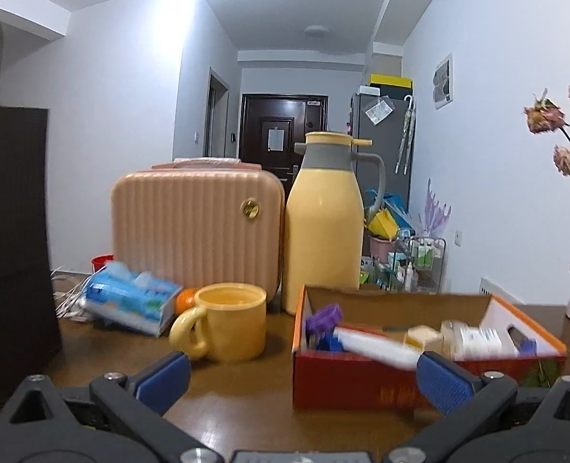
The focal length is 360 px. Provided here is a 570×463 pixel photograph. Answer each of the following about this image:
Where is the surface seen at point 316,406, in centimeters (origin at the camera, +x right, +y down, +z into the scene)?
(3.1, 17.8, 33.3)

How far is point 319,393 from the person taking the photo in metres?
0.329

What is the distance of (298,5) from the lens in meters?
3.097

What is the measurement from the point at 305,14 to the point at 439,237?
2.729 meters

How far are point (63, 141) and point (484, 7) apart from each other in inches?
134.32

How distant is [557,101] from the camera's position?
0.940 m

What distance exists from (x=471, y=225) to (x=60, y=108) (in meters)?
3.495

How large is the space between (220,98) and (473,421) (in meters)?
4.518

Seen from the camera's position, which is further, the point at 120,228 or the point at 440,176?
the point at 440,176

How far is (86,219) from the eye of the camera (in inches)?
112.93

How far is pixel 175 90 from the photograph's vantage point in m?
2.674

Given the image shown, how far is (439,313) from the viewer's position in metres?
0.535

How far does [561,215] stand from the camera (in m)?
0.957

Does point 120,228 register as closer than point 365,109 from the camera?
Yes

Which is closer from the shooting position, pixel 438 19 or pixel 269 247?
pixel 269 247

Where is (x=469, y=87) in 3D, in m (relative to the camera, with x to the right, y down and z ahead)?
(1.049, -0.868, 1.756)

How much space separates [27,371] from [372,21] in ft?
13.166

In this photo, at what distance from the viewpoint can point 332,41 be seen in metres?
3.969

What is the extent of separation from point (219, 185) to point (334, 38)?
408.5 centimetres

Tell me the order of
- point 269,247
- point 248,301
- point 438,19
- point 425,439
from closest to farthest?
point 425,439
point 248,301
point 269,247
point 438,19

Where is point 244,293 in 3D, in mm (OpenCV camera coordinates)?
(-59, 88, 503)

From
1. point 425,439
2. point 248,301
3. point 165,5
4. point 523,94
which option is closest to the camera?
point 425,439

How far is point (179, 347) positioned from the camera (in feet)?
1.306
